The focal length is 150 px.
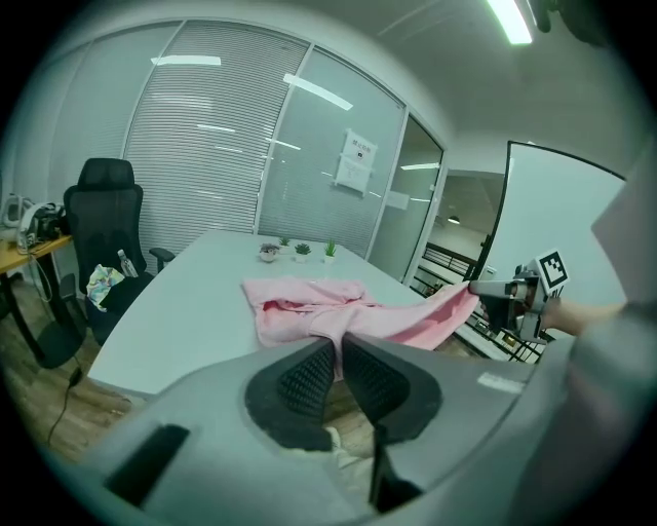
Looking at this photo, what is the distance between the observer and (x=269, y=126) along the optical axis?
80.7cm

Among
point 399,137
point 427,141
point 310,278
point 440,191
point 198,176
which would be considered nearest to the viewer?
point 310,278

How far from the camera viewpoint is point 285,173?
39.18 inches

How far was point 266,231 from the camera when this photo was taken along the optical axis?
1.091 metres

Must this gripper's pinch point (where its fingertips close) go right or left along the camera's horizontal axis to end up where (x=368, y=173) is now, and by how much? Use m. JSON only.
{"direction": "right", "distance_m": 0.302}

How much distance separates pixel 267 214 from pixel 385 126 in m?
1.349

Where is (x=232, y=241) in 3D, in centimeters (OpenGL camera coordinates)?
(-54.7, 10.2, -75.3)

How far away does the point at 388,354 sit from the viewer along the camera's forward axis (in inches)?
2.99

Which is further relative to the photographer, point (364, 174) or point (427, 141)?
point (427, 141)

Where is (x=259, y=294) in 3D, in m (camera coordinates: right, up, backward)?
(-0.190, -0.086, -0.370)

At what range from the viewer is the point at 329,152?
1.061 meters

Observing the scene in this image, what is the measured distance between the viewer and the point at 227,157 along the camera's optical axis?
778 millimetres

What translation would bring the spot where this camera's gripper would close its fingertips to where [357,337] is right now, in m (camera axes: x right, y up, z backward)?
(0.009, 0.000, 0.009)

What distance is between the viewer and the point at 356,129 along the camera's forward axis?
3.502 feet

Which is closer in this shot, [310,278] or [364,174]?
[310,278]

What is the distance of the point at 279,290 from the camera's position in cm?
40.7

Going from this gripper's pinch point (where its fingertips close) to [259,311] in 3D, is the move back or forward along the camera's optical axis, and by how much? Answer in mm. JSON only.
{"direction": "forward", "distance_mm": 214}

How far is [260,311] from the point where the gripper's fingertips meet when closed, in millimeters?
283

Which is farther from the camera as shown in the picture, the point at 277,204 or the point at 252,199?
the point at 277,204

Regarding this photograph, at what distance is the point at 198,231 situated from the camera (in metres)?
0.858

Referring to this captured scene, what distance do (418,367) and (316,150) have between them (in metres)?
1.311

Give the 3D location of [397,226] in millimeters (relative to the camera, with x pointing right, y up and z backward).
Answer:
(831, 441, -1889)

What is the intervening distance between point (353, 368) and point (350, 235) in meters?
1.396

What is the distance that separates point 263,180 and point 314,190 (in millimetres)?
389

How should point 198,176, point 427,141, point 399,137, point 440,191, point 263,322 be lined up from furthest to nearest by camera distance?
point 440,191 → point 427,141 → point 399,137 → point 198,176 → point 263,322

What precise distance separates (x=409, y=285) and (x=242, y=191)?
2375 millimetres

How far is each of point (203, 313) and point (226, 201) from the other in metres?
0.906
